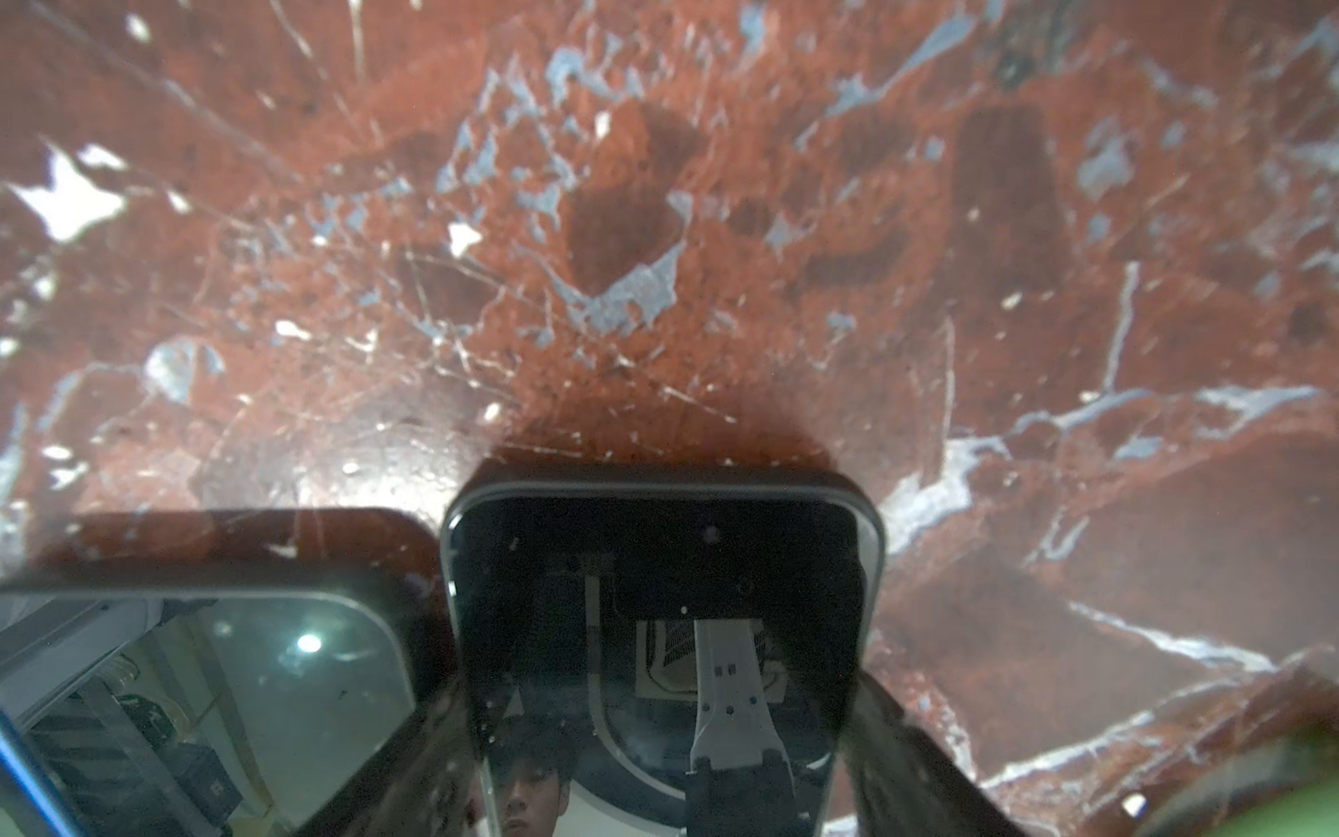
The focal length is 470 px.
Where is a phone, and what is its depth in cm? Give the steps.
Pixel: (662, 600)
Edge pixels: (457, 651), (860, 651)
Size in pixels = 860 - 457 = 403 px
Physical size ≈ 7.3 cm
Distance from the camera = focal length · physical size / size in pixels = 470 · 7.3 / 403 = 8.5 cm
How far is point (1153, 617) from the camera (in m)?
0.100
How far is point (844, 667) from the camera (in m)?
0.088
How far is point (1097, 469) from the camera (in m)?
0.086
